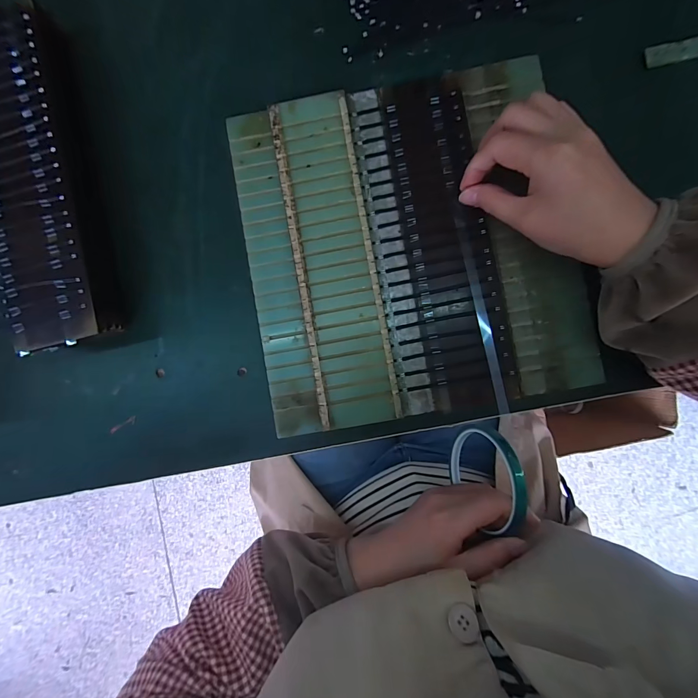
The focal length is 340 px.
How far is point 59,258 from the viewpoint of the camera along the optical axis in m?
0.250

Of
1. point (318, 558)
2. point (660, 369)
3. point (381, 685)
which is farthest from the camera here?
point (318, 558)

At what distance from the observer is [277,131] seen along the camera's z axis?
27.8 cm

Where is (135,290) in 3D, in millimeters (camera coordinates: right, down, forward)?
(-180, -49, 286)

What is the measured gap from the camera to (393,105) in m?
0.278

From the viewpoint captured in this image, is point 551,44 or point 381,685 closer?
point 381,685

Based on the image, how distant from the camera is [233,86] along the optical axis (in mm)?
289

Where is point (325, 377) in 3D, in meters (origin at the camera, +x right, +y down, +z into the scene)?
(-0.019, 0.022, 0.271)

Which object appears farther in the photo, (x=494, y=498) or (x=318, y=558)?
(x=318, y=558)

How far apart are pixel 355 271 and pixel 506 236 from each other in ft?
0.402

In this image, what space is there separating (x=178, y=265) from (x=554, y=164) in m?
0.283

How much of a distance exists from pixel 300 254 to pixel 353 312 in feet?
0.208

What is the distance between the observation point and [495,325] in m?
0.262

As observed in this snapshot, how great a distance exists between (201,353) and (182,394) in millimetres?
37

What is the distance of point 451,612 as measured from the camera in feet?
0.657

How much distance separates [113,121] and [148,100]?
36 millimetres

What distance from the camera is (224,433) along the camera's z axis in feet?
0.918

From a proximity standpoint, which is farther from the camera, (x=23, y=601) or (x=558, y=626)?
(x=23, y=601)

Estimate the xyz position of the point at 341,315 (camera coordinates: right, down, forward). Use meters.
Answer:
(-0.006, -0.027, 0.272)

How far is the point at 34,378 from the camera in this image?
0.949ft

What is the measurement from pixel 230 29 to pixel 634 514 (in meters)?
1.393

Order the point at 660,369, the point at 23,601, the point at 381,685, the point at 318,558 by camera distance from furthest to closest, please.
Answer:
1. the point at 23,601
2. the point at 318,558
3. the point at 660,369
4. the point at 381,685

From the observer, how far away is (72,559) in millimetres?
1036
